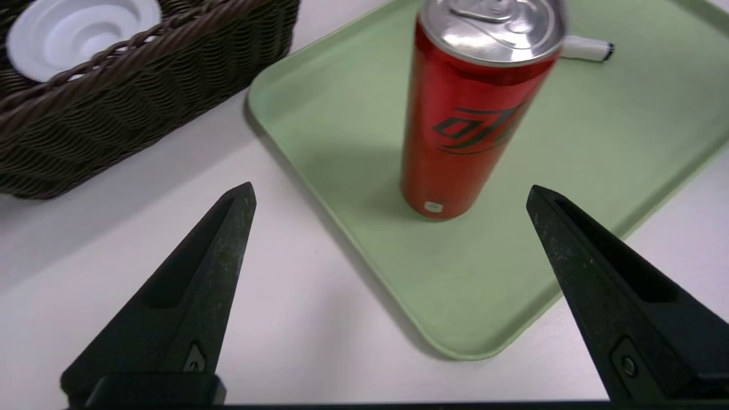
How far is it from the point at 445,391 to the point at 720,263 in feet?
0.666

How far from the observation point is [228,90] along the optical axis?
0.293m

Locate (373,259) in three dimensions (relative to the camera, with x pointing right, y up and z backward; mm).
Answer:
(6, -35, -247)

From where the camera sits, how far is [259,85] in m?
0.295

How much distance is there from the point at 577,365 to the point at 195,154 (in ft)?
0.980

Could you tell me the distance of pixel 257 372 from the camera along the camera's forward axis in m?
0.221

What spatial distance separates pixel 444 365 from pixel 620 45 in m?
0.310

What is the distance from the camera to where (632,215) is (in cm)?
25.5

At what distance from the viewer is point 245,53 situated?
0.262 meters

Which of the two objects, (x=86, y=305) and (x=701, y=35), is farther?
(x=701, y=35)

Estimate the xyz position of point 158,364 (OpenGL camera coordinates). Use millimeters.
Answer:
(-34, -26, -61)

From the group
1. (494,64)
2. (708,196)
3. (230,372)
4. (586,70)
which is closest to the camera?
(494,64)

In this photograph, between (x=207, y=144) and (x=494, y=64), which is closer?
(x=494, y=64)

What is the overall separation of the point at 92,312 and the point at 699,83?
1.600ft

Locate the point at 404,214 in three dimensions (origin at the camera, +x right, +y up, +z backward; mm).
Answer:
(28, -5, -258)

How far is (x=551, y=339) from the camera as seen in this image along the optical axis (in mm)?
225

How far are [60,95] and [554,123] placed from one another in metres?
0.319

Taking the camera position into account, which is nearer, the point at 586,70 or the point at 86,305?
the point at 86,305

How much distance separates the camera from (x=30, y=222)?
0.861ft

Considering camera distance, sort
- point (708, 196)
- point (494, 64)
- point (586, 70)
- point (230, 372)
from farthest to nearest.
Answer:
point (586, 70) → point (708, 196) → point (230, 372) → point (494, 64)

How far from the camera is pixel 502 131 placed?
0.517 feet

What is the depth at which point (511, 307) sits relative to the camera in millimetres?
233

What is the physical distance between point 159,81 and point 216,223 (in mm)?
180
